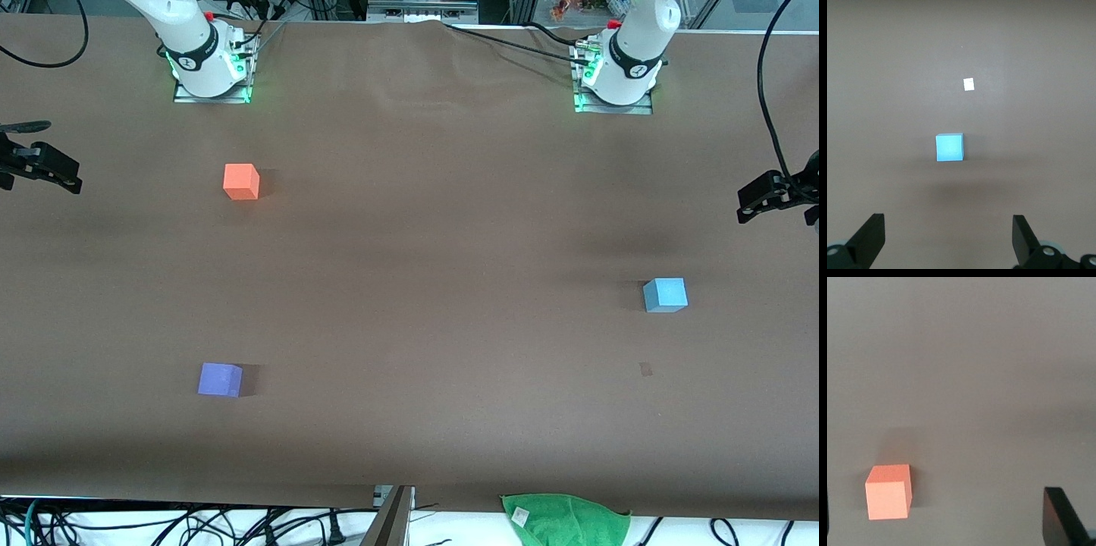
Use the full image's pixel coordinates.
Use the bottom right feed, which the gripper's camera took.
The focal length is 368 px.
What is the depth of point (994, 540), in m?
0.643
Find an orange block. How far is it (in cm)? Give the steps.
Position in the image: (888, 493)
Edges: (887, 464), (890, 518)
Size in pixels = √((890 - 887)² + (518 - 464)²) = 54 px
True size ≈ 8.4 cm
Distance from the camera = focal length × true size / size in pixels = 368 × 8.4 / 54 = 57.2 cm
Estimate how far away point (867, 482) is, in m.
0.561
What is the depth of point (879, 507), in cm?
56.4
